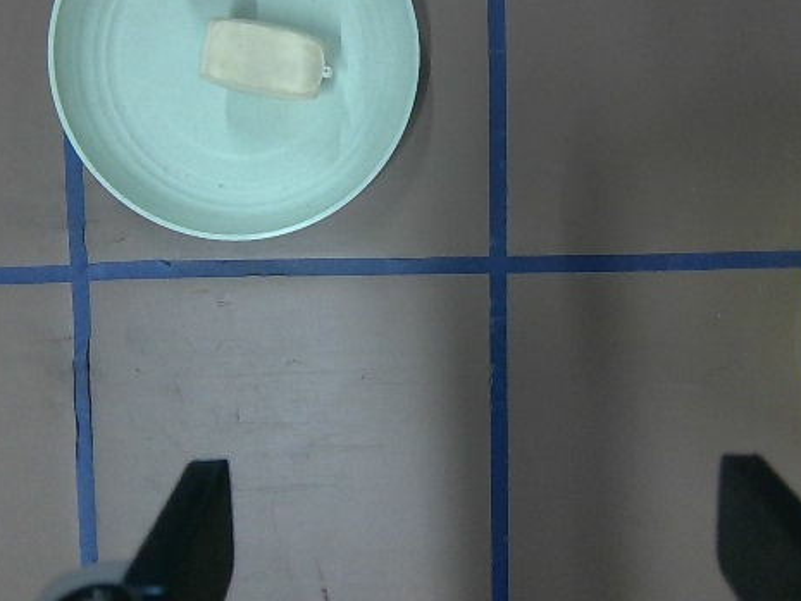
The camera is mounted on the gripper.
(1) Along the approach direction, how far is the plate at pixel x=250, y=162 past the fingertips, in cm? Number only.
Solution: 29.9
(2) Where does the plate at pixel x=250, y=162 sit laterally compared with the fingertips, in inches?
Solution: 4.1 to the left
